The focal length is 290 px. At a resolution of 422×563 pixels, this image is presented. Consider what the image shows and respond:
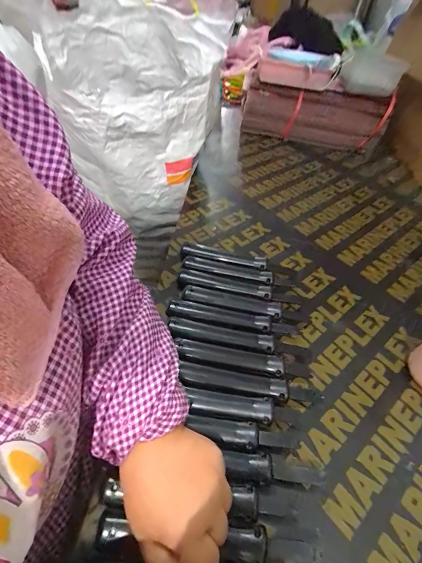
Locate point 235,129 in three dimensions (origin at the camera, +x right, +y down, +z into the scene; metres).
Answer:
(0.070, -0.425, 0.825)

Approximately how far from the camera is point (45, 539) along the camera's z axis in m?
0.284

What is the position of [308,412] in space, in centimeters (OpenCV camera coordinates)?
(11.8, 15.9, 35.7)

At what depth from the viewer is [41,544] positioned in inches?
11.08

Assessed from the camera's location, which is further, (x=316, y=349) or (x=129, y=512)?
(x=316, y=349)

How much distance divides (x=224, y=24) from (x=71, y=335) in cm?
97.9

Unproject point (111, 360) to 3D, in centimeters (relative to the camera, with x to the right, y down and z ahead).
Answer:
(-8.7, 6.9, 25.9)

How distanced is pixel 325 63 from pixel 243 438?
29.12 inches

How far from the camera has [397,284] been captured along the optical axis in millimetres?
503

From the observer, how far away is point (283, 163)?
76.4 centimetres

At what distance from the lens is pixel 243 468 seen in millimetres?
302

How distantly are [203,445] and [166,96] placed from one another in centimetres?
49.5

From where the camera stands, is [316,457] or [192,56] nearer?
[316,457]

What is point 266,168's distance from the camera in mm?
760

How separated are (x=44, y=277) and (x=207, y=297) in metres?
0.271

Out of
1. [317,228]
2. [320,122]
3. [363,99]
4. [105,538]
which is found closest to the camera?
[105,538]

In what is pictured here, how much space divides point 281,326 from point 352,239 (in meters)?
0.287

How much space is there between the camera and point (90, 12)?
0.520 m

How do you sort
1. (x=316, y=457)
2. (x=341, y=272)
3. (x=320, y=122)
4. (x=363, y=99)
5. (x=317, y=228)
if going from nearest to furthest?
(x=316, y=457) < (x=341, y=272) < (x=317, y=228) < (x=363, y=99) < (x=320, y=122)

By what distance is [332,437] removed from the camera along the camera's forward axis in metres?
0.343

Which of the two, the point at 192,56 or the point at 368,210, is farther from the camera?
the point at 368,210

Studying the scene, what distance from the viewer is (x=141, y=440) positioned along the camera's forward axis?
25.8 centimetres

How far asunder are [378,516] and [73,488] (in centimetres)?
31.1
